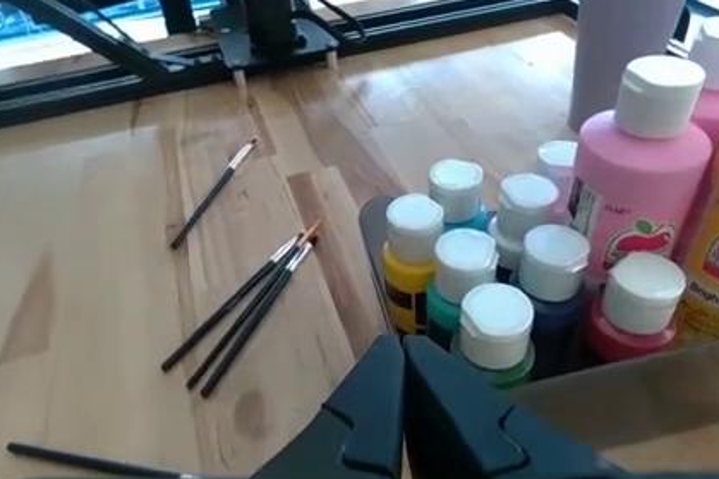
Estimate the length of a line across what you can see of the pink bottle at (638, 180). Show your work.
True size ≈ 8.1 cm
Endpoints: (625, 255), (661, 56)
Size in the image = √((661 − 625)² + (255 − 56)²) = 202 px
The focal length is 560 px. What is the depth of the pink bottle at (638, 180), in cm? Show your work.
Distance = focal length × true size ÷ size in the image = 560 × 8.1 ÷ 202 = 22.5 cm
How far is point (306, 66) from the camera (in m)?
0.646
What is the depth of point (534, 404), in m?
0.223
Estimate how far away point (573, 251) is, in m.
0.236
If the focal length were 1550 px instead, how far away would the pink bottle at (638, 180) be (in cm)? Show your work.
Distance = focal length × true size ÷ size in the image = 1550 × 8.1 ÷ 202 = 62.2 cm
